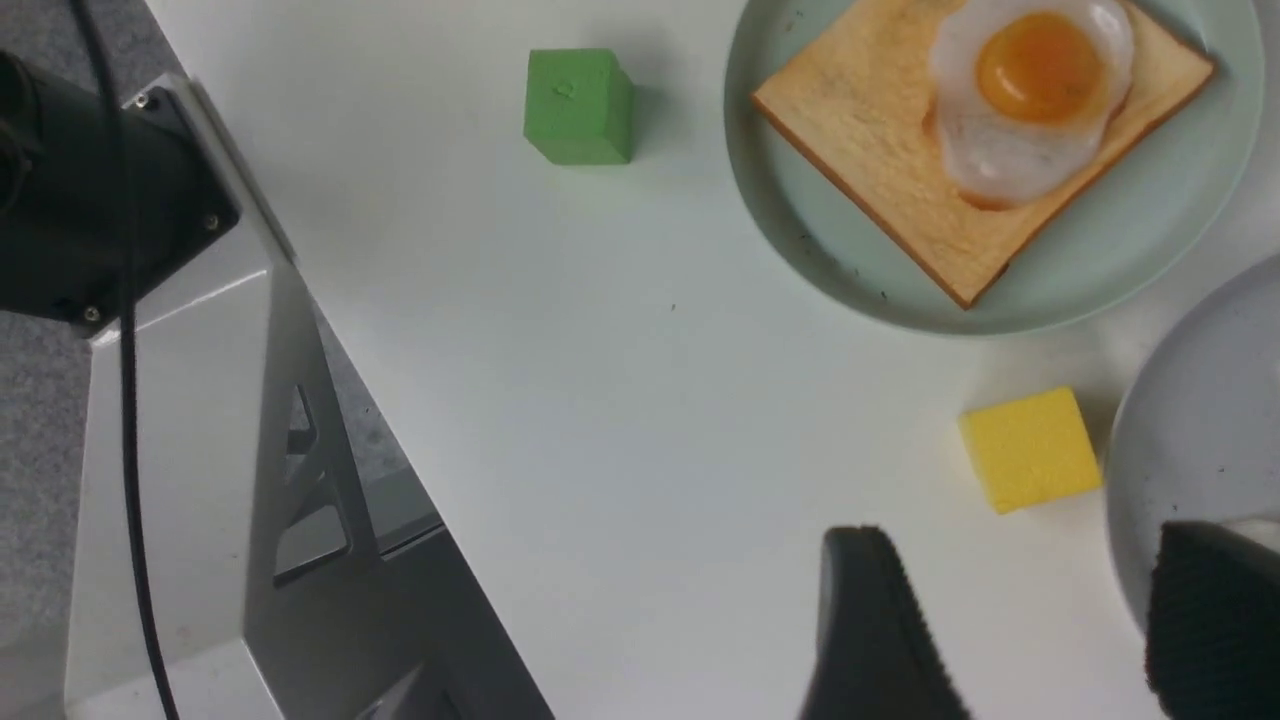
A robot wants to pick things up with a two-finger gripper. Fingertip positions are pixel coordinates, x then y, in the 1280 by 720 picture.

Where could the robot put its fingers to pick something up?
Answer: [[942, 472], [1105, 428]]

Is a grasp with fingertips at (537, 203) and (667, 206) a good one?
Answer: No

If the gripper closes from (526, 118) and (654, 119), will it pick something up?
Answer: Yes

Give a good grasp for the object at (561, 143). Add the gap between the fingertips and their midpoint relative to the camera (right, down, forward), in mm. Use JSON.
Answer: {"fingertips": [[519, 54], [657, 185]], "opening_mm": 87, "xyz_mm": [-30, -108, 380]}

